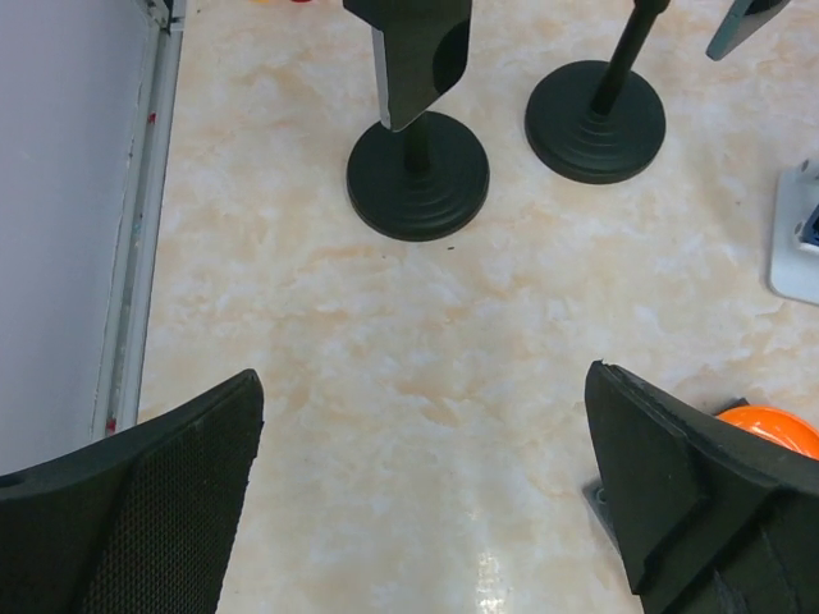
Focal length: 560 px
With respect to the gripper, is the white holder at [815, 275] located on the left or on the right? right
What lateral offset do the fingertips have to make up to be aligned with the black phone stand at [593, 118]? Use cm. right by 13
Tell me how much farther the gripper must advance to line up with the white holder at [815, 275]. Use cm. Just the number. 20
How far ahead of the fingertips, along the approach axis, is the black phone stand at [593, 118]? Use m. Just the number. 0.31
